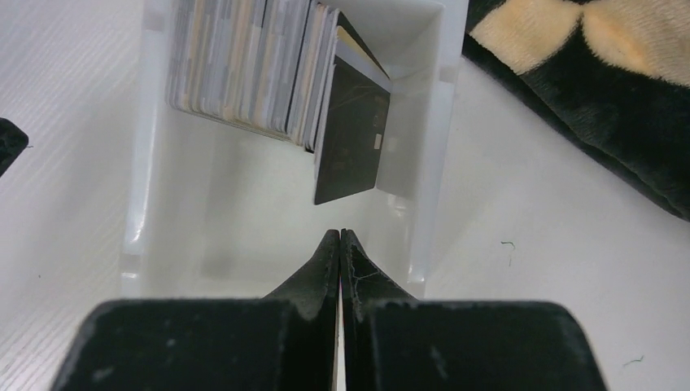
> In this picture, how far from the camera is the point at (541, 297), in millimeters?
Around 239 mm
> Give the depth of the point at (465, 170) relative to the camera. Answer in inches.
Around 8.8 in
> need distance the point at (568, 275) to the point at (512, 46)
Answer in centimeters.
Around 16.3 cm
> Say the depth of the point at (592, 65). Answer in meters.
Around 0.159 m
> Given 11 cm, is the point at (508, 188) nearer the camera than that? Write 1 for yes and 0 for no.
0
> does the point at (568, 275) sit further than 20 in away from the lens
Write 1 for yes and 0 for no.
0
